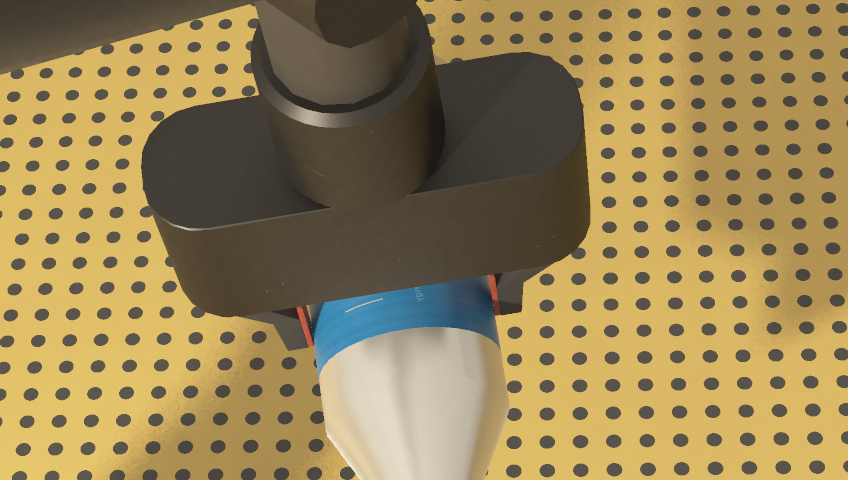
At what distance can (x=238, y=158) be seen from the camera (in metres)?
0.801

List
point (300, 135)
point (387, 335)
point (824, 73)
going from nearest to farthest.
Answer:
point (300, 135), point (387, 335), point (824, 73)

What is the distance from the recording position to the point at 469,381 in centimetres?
87.6

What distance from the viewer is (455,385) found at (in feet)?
2.865

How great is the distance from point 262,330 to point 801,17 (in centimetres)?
28.5

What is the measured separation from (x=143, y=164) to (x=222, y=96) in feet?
1.152

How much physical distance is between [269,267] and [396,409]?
82mm

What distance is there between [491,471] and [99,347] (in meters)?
0.176

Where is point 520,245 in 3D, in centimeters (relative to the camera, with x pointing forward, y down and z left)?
(82.8, 0.2, -3.1)

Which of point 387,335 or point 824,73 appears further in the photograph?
point 824,73

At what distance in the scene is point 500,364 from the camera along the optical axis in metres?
0.897

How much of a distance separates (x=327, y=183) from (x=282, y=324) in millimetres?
131

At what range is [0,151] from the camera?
114.2 cm

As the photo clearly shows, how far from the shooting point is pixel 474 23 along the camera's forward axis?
3.828ft

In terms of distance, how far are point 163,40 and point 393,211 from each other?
0.401 meters

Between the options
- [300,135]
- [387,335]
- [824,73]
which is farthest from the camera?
[824,73]

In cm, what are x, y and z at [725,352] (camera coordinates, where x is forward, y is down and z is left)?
(105.3, 4.6, -12.3)

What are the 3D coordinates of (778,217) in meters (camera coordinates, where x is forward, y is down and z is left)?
(1.091, -0.010, -0.150)

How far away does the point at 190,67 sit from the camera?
1163mm

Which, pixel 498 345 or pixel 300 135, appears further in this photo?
pixel 498 345

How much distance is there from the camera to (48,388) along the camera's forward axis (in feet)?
3.494

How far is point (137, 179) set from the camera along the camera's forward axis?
3.697 feet
